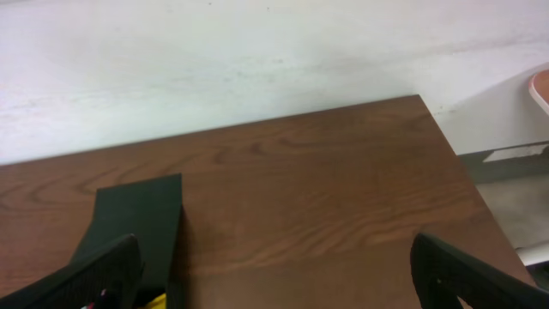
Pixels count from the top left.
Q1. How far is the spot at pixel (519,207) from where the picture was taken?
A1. 50.1 in

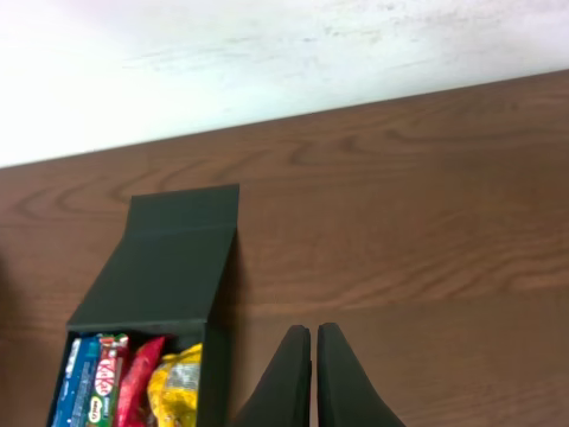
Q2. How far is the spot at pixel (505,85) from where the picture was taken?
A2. 24.5 in

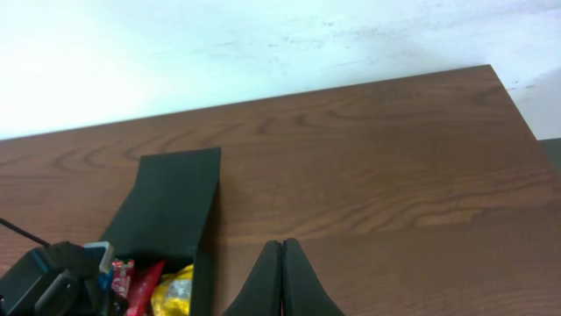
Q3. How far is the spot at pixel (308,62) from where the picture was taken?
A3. 25.5 in

